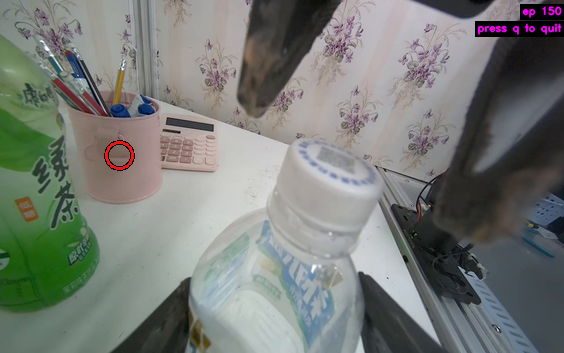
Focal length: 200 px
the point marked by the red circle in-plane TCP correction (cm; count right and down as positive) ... (-18.9, 0.0)
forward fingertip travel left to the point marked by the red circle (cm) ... 15.7
